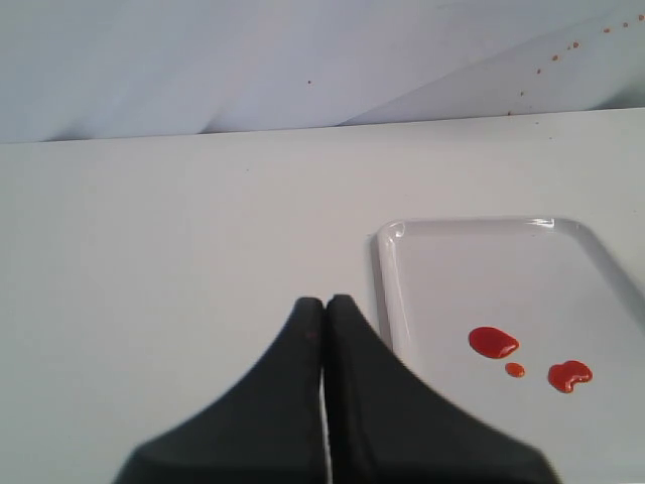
- farther one between point (258, 112) and the red sauce located at (493, 342): point (258, 112)
- point (160, 411) distance from lens (mm): 315
- straight-line distance point (535, 241) to the red sauce located at (493, 342) (mm): 137
- point (535, 241) observed depth (mm): 449
- range point (222, 87) to point (160, 411) (mm): 445
